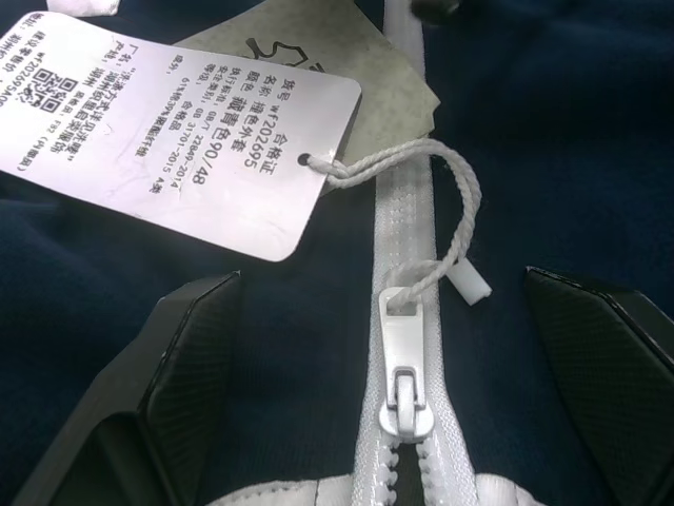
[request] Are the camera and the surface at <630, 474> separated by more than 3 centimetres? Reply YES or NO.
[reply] YES.
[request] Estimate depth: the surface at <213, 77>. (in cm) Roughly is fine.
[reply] Approximately 13 centimetres.
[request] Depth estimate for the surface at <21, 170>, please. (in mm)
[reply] Approximately 114 millimetres.
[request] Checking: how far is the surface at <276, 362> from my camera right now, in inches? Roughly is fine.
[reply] Approximately 4 inches.
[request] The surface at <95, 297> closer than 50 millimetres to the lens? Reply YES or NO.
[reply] NO.
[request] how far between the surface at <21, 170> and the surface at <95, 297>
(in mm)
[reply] Approximately 53 millimetres.
